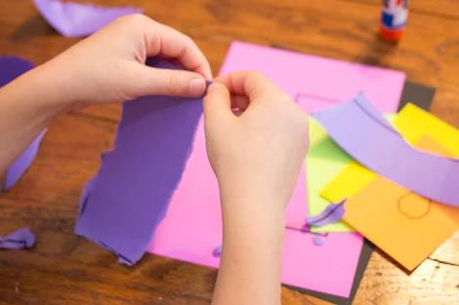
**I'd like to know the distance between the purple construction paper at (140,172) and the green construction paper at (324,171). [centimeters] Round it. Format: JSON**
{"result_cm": 19}

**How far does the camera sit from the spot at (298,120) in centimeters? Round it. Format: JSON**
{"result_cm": 73}

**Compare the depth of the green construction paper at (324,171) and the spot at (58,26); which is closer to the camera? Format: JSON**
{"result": "green construction paper at (324,171)"}

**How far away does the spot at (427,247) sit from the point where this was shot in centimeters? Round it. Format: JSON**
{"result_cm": 80}

